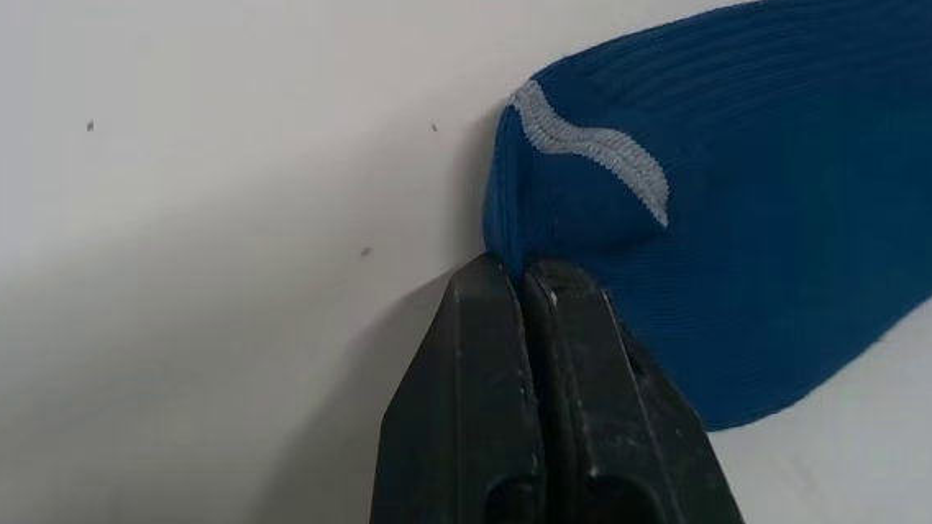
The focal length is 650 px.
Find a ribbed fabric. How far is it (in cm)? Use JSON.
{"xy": [808, 120], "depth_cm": 13.4}
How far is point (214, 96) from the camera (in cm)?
10.7
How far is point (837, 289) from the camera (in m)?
0.12
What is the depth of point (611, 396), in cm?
6.4
